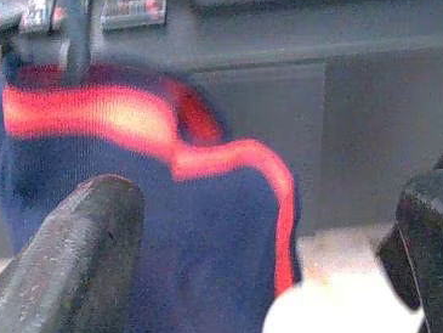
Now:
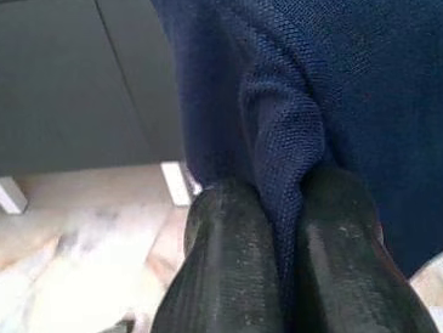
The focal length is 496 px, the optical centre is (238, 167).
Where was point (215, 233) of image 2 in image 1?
on the gripper
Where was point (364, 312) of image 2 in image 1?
on the gripper
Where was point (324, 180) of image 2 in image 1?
on the gripper
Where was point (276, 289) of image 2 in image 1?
on the gripper
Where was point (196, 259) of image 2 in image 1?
on the gripper
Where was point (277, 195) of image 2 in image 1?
on the gripper
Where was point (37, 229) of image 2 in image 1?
out of view
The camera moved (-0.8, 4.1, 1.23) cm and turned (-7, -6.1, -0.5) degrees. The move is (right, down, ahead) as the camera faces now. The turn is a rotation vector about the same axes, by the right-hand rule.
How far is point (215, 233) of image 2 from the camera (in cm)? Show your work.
In image 1: it moves with the camera, so can't triangulate
Depth: about 6.8 cm
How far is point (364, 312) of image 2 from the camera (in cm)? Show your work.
In image 1: it moves with the camera, so can't triangulate
Depth: about 5.7 cm
